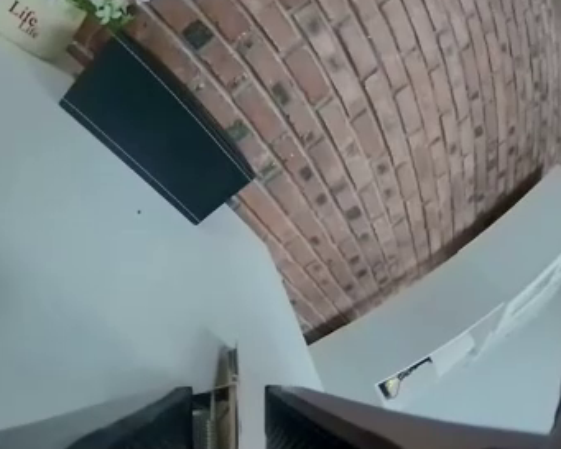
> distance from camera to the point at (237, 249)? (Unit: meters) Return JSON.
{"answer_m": 0.387}
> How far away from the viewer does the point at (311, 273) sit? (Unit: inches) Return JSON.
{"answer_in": 30.0}
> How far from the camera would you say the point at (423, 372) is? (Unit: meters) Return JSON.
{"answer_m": 0.808}
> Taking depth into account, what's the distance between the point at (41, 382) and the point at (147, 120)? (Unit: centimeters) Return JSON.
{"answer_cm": 22.9}
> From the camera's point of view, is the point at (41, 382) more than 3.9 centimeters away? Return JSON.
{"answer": true}
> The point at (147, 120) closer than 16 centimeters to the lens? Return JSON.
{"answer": false}
